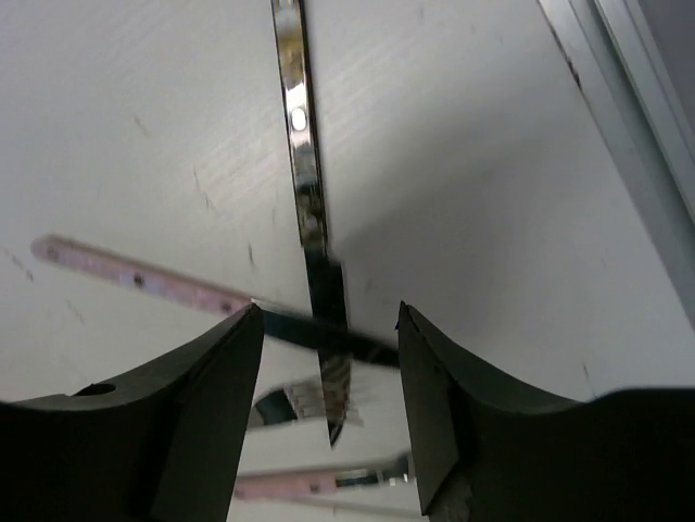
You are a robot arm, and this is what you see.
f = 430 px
Question: Compute the lateral displacement of the pink utensil handle near <71, 255> from the center of the fingertips. Report lengths in cm.
Answer: Left 13.6 cm

Question: remaining fingertip advance to the pink utensil handle near <71, 255> (cm)?
Answer: About 5.9 cm

